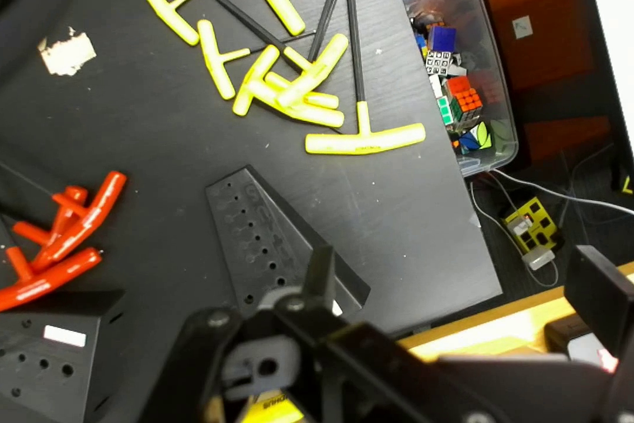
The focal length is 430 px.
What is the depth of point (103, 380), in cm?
46.6
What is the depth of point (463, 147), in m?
1.143
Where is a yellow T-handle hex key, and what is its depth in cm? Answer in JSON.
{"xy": [183, 30], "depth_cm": 43.7}
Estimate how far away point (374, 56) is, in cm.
47.3
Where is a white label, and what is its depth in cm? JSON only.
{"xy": [55, 333], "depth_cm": 43.8}
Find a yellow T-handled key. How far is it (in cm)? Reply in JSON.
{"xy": [216, 59], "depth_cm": 44.5}
